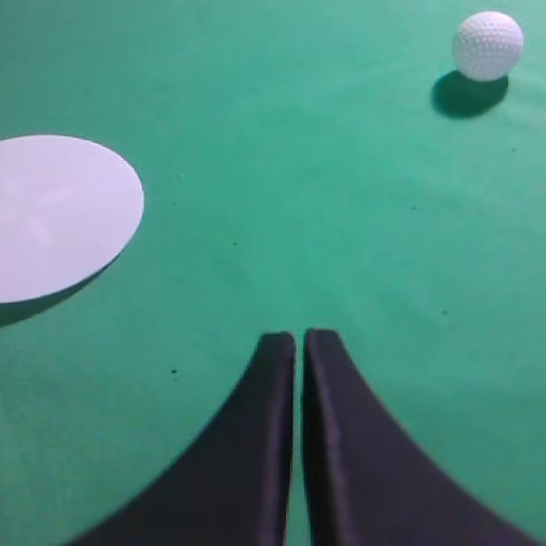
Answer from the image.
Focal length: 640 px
Held at the same distance in front of a wrist camera, which would block more of the view, the ball or the plate at x=20, y=216?
[A] the ball
[B] the plate
[B] the plate
Would shoving the plate at x=20, y=216 rightward bring it closer to the middle of the picture?
[A] no
[B] yes
[B] yes
If the arm's fingers were set just wide enough for the ball, would they be too wide for the plate at x=20, y=216?
[A] yes
[B] no
[B] no
To move the ball to the centre of the picture, should it be slid right or left?
[A] left
[B] right
[A] left
